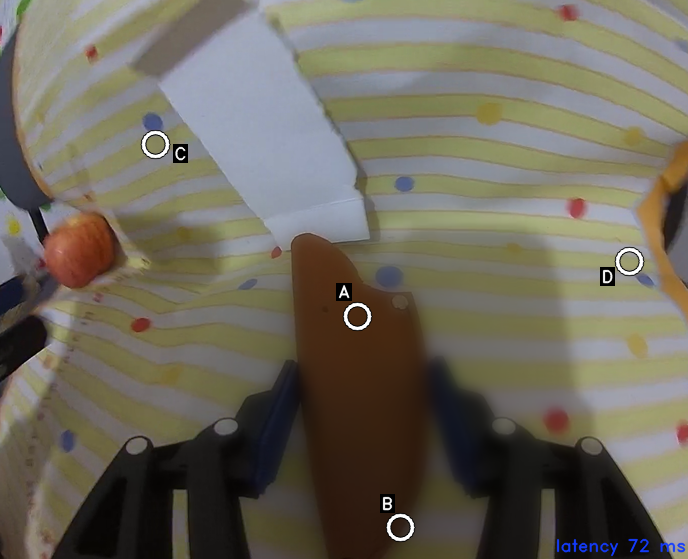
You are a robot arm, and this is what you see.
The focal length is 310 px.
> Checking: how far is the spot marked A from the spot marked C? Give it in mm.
174 mm
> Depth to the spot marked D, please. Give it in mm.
143 mm
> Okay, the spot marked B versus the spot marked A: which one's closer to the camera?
The spot marked B
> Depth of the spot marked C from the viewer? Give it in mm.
167 mm
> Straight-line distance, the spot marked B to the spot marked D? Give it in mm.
209 mm
